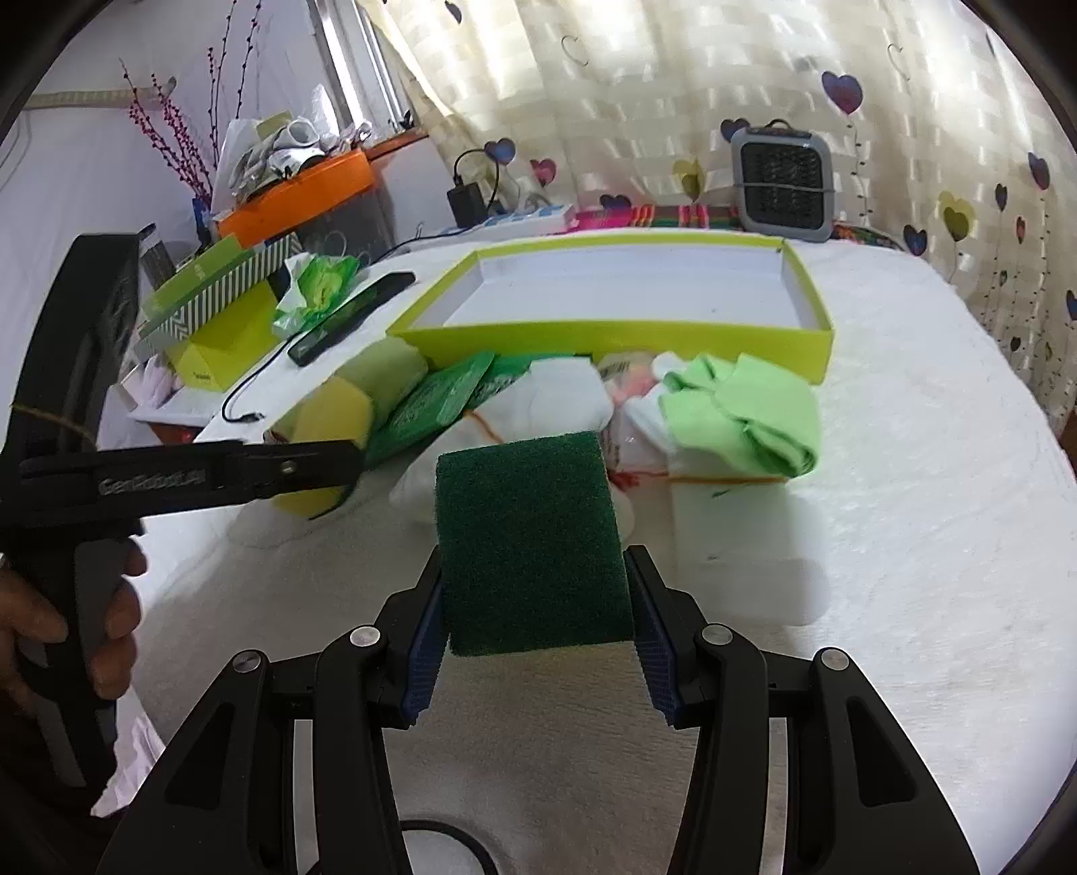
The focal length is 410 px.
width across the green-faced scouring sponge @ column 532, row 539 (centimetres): 4.3
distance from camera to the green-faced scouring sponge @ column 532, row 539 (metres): 0.097
